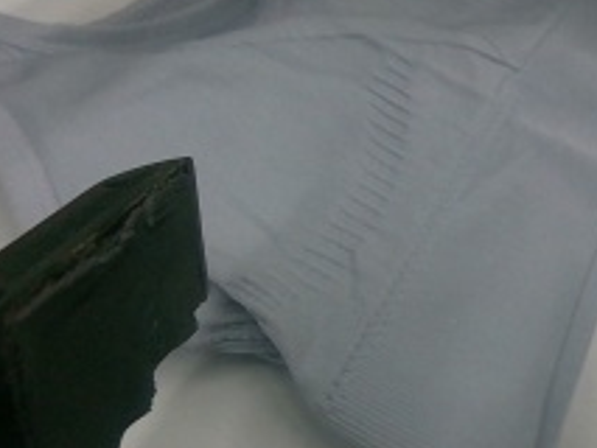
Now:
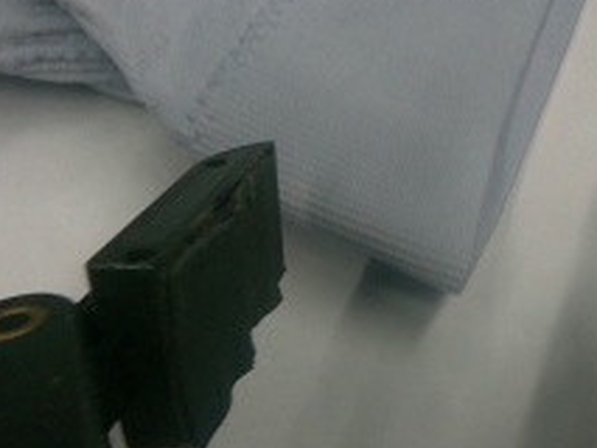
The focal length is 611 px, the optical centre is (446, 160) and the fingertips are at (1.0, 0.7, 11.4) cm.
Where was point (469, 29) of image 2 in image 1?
[521, 312]
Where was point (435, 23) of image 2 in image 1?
[497, 310]
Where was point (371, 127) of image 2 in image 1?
[451, 402]
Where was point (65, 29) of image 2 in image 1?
[243, 321]
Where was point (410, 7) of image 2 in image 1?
[478, 298]
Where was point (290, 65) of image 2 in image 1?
[395, 354]
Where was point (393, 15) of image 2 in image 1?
[466, 306]
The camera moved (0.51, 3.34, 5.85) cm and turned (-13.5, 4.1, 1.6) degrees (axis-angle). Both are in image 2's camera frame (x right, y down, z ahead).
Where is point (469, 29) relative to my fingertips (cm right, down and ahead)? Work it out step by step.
Same point in image 1: (521, 312)
Lens distortion: small
With the camera's turn undone = (521, 312) rotated by (13.5, -4.1, -1.6) degrees = (477, 163)
Disparity in y = 163 − 29 = 134 px
Pixels from centre = 163 − 160 = 3 px
Depth = (focal length × move down − pixels from centre × move ahead) / disparity = (611 × 3.34 − 3 × 5.85) / 134 = (2040.74 − 17.55) / 134 = 2023.19 / 134 = 15.1 cm
Right of the camera = (x − centre x) × depth / focal length = (469 − 446) × 15.1 / 611 = 0.6 cm
Down from the camera = (y − centre y) × depth / focal length = (29 − 160) × 15.1 / 611 = -3.2 cm
Offset = (right, down, depth) − fingertips = (0.6, -3.2, 15.1) − (1.0, 0.7, 11.4) = (-0.4, -3.9, 3.7) cm
Between the fingers? no
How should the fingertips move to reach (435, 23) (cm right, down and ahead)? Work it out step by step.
Same point in image 1: (497, 310)
Lens distortion: small
With the camera's turn undone = (497, 310) rotated by (13.5, -4.1, -1.6) degrees = (454, 162)
Disparity in y = 162 − 23 = 139 px
Pixels from centre = 162 − 160 = 2 px
Depth = (focal length × move down − pixels from centre × move ahead) / disparity = (611 × 3.34 − 2 × 5.85) / 139 = (2040.74 − 11.7) / 139 = 2029.04 / 139 = 14.6 cm
Right of the camera = (x − centre x) × depth / focal length = (435 − 446) × 14.6 / 611 = -0.3 cm
Down from the camera = (y − centre y) × depth / focal length = (23 − 160) × 14.6 / 611 = -3.3 cm
Offset = (right, down, depth) − fingertips = (-0.3, -3.3, 14.6) − (1.0, 0.7, 11.4) = (-1.3, -4.0, 3.2) cm
Between the fingers? no
